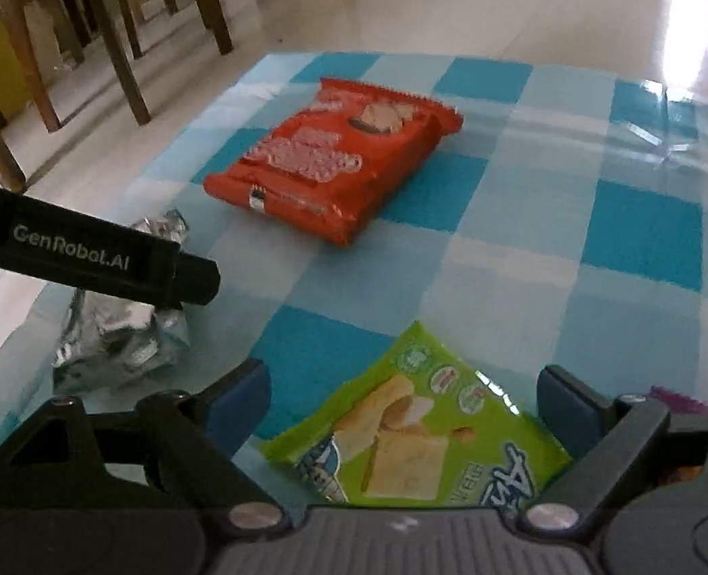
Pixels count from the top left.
Identify whichever of the spot at (308, 23) and the spot at (326, 453) lies farther from the camera.
=> spot at (308, 23)
Estimate depth: the blue-and-white checked tablecloth seen at (639, 223). Answer in inches. Just the number.
=> 7.8
What distance separates the blue-and-white checked tablecloth seen at (639, 223) from the spot at (134, 378)? Answer in inches. Just the number.
=> 9.1
